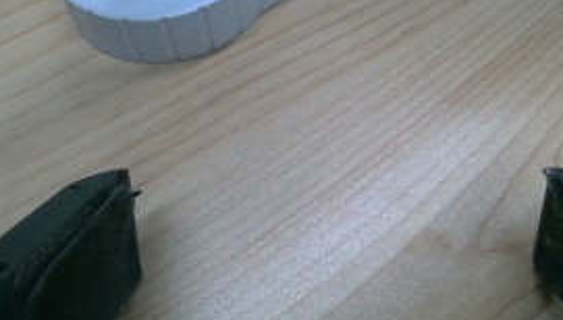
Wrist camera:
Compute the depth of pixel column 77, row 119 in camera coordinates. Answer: ~11.6 centimetres
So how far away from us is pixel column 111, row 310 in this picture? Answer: ~7.7 centimetres
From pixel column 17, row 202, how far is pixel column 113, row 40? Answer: ~4.7 centimetres
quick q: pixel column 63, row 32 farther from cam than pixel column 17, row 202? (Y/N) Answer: Y
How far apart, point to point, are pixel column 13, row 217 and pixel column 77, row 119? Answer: ~2.8 centimetres
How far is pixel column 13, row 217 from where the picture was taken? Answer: ~10.4 centimetres
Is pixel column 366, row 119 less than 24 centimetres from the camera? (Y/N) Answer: Y
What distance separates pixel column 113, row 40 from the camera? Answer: ~12.0 centimetres
